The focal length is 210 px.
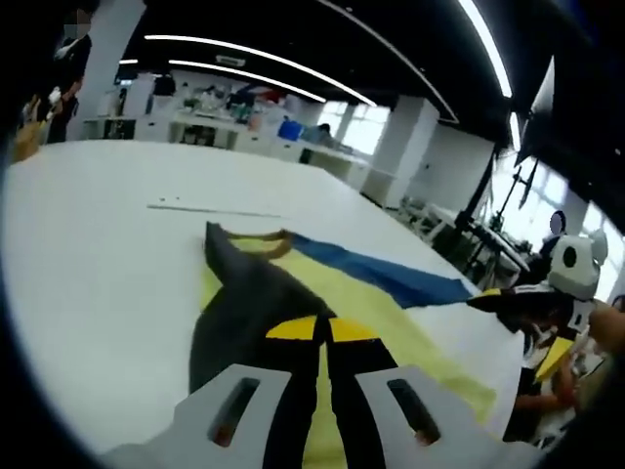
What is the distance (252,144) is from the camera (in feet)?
6.640

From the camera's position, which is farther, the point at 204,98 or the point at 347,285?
the point at 204,98

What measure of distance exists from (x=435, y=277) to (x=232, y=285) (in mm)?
400

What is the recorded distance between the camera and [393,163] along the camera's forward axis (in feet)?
11.936

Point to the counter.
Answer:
(88, 264)

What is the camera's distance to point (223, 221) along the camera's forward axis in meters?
0.329

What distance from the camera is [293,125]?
221.7 centimetres

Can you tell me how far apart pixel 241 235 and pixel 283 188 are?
31.4 centimetres

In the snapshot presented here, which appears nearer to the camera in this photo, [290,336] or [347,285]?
[290,336]

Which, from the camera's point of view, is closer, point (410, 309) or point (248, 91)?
point (410, 309)

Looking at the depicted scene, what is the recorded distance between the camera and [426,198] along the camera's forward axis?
4030 millimetres

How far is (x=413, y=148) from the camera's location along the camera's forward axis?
3485 mm

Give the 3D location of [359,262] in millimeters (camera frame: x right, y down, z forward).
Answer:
(67, 55, 354)

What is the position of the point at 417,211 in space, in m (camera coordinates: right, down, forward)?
(1.437, -0.285, 2.872)

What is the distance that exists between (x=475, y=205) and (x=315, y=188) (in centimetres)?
61.3

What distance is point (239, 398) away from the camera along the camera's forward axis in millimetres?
46

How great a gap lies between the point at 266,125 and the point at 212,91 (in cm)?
367.0

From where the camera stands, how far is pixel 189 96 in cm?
363.7
